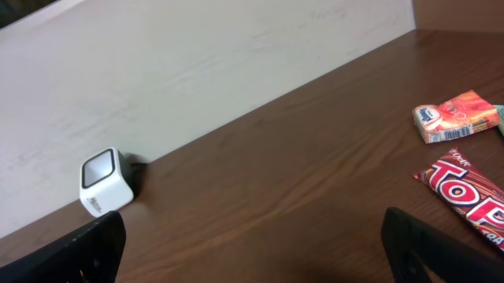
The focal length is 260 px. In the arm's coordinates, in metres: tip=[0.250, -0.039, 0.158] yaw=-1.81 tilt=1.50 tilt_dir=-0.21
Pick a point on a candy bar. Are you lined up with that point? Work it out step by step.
Candy bar: pixel (473, 196)
Where the gripper would land if lowered vertically: below the image
Error right in the image ≈ 0.150 m
Error up in the image ≈ 0.108 m
Image right, in the arm's axes = (cos(yaw), sin(yaw)) = (cos(-1.81), sin(-1.81)) = (-0.237, -0.972)
Image up, in the arm's axes = (-sin(yaw), cos(yaw)) = (0.972, -0.237)
Move = error right × image right + error up × image up = 0.150 × (-0.237, -0.972) + 0.108 × (0.972, -0.237) = (0.069, -0.171) m
Goal = tip + move = (0.250, -0.039) + (0.069, -0.171) = (0.319, -0.210) m
Length of the move = √(0.069² + (-0.171)²) = 0.184 m
Lined up (within 0.02 m)? 0.184 ≥ 0.02, so no
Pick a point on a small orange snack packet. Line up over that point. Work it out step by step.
Small orange snack packet: pixel (466, 115)
Where the gripper would land if lowered vertically: below the image
Error right in the image ≈ 0.213 m
Error up in the image ≈ 0.210 m
Image right, in the arm's axes = (cos(yaw), sin(yaw)) = (cos(-1.81), sin(-1.81)) = (-0.237, -0.972)
Image up, in the arm's axes = (-sin(yaw), cos(yaw)) = (0.972, -0.237)
Move = error right × image right + error up × image up = 0.213 × (-0.237, -0.972) + 0.210 × (0.972, -0.237) = (0.154, -0.257) m
Goal = tip + move = (0.250, -0.039) + (0.154, -0.257) = (0.404, -0.296) m
Length of the move = √(0.154² + (-0.257)²) = 0.300 m
Lined up before moving (within 0.02 m)? 0.300 ≥ 0.02, so no
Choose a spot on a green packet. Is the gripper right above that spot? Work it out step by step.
Green packet: pixel (499, 107)
Where the gripper would land if lowered vertically: below the image
Error right in the image ≈ 0.243 m
Error up in the image ≈ 0.205 m
Image right, in the arm's axes = (cos(yaw), sin(yaw)) = (cos(-1.81), sin(-1.81)) = (-0.237, -0.972)
Image up, in the arm's axes = (-sin(yaw), cos(yaw)) = (0.972, -0.237)
Move = error right × image right + error up × image up = 0.243 × (-0.237, -0.972) + 0.205 × (0.972, -0.237) = (0.142, -0.285) m
Goal = tip + move = (0.250, -0.039) + (0.142, -0.285) = (0.392, -0.324) m
Length of the move = √(0.142² + (-0.285)²) = 0.318 m
Lined up (within 0.02 m)? 0.318 ≥ 0.02, so no
